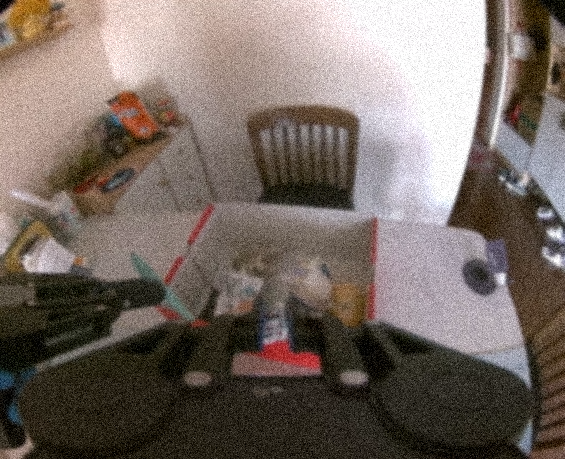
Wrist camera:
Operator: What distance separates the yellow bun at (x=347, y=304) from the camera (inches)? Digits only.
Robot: 12.4
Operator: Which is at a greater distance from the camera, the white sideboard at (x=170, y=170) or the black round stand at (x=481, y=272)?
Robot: white sideboard
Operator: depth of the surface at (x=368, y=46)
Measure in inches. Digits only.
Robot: 25.6
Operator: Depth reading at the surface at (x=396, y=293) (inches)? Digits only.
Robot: 14.9
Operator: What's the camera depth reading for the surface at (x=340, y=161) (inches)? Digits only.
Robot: 40.2
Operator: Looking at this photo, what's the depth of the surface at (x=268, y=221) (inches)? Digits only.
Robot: 16.3
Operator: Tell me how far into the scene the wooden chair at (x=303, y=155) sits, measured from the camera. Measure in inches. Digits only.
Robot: 41.1
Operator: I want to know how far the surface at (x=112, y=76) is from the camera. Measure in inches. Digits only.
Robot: 31.8
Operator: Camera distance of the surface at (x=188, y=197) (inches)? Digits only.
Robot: 41.8
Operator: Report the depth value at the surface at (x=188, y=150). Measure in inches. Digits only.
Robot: 39.9
